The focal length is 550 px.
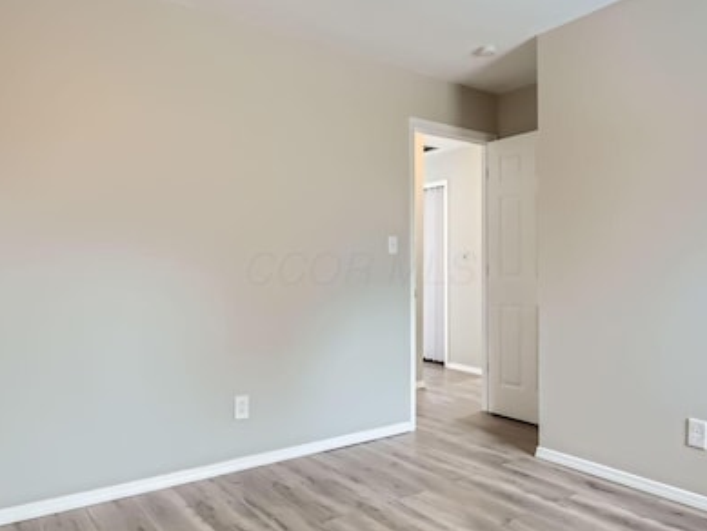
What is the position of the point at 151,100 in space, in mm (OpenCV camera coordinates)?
(-1017, -830, 2784)

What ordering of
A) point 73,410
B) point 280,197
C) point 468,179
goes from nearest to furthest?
point 73,410 < point 280,197 < point 468,179

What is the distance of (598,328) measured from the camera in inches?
115

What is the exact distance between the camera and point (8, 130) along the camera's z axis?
2.43m

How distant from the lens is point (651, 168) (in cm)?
268

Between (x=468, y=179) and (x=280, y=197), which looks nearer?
(x=280, y=197)

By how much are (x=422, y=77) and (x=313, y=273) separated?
1655mm

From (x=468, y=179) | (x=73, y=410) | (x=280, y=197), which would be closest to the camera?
(x=73, y=410)

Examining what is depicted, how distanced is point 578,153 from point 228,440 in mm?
2495

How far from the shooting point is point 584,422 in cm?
300

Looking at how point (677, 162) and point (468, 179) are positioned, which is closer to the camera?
point (677, 162)

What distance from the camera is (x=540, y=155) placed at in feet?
10.5

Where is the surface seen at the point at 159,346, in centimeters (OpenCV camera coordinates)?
(-99, 41, 280)

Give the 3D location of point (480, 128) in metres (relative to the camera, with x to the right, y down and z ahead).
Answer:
(0.98, -1.06, 4.23)

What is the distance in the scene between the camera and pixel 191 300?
290 cm

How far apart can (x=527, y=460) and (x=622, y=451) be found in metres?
0.54

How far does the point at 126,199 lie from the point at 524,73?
2801mm

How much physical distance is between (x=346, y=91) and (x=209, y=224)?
1.26 metres

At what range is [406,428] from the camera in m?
3.74

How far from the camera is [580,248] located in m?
3.01

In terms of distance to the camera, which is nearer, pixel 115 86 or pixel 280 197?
pixel 115 86

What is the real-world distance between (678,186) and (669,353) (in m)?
0.80

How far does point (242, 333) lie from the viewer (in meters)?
3.07
